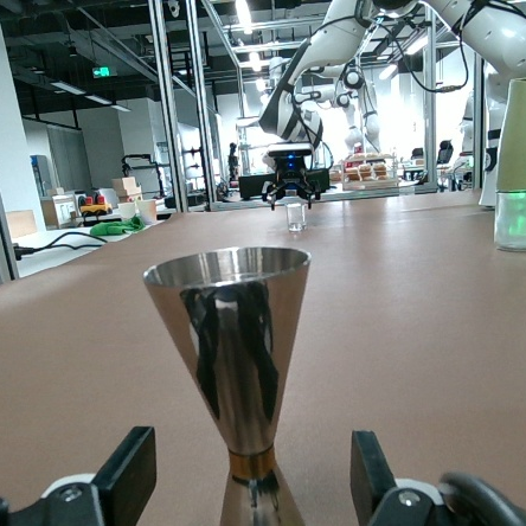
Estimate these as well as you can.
**Looking at this frame, how far are the fingertips from the jigger, in m?**
0.080

